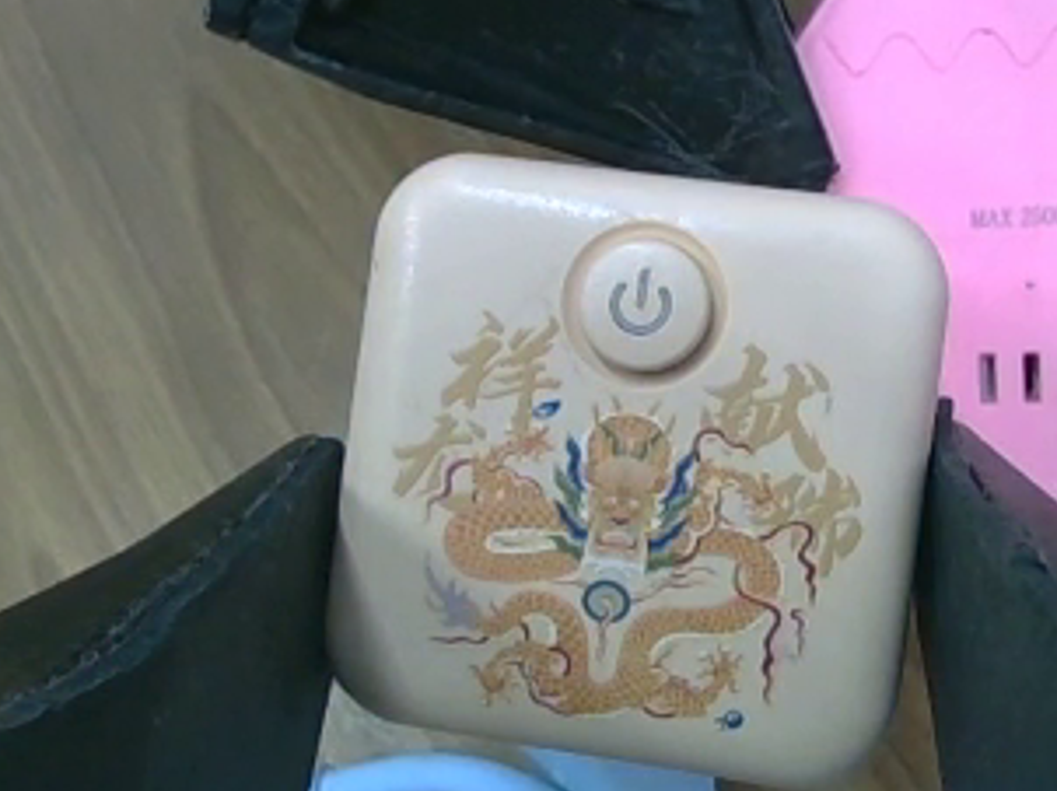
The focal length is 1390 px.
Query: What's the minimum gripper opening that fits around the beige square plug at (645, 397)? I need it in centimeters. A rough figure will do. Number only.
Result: 5
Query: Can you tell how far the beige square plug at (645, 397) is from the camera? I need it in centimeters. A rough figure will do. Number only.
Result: 13
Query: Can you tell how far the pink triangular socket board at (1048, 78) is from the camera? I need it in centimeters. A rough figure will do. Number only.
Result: 20
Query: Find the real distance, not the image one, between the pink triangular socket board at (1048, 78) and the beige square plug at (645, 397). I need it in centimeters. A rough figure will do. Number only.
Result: 9
